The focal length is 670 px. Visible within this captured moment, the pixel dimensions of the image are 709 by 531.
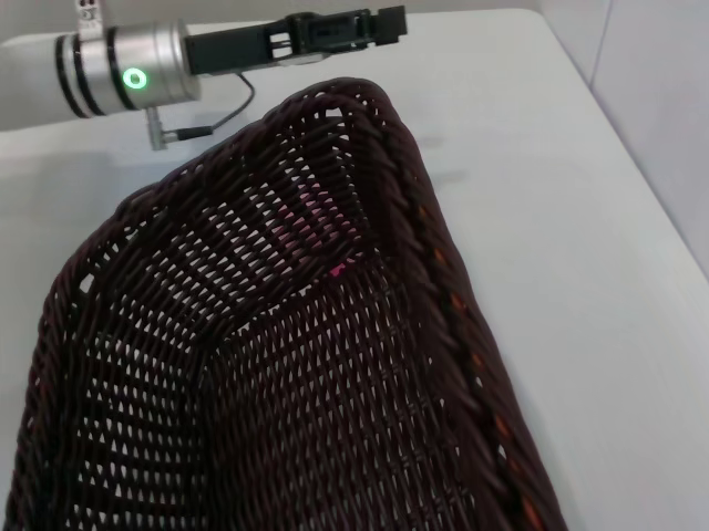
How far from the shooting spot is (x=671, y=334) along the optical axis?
447 mm

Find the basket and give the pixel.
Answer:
[278, 366]

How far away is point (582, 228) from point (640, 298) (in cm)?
8.0

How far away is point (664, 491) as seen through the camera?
0.369 metres

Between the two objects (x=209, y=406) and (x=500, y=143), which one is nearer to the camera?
(x=209, y=406)

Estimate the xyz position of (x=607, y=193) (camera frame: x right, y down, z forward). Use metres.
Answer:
(0.202, -0.061, 0.556)

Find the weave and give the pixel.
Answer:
(312,214)

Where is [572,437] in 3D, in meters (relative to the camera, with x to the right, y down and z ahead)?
(0.125, 0.101, 0.401)

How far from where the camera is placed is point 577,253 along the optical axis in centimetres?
51.0

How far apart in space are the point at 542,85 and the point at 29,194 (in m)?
0.492

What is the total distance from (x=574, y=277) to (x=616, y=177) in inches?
4.97

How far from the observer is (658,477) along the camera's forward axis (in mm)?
376

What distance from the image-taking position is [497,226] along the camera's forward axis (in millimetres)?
534

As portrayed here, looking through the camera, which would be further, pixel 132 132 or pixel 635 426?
pixel 132 132

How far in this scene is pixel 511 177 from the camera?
1.892 ft

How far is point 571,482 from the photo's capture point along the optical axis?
1.248ft

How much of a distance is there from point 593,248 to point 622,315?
6.8 centimetres

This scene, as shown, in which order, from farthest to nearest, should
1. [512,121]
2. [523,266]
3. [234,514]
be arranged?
[512,121], [523,266], [234,514]

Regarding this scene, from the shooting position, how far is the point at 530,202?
21.79 inches
